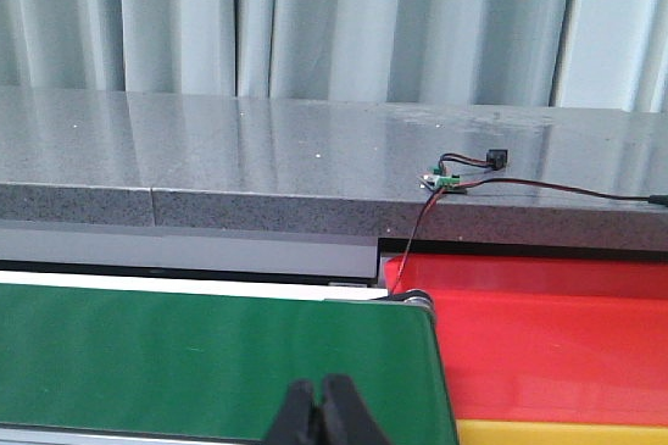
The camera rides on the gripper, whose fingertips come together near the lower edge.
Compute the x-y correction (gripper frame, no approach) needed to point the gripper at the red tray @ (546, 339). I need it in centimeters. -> right by 19.3 and down by 17.3
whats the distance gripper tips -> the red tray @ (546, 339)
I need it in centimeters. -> 44.6
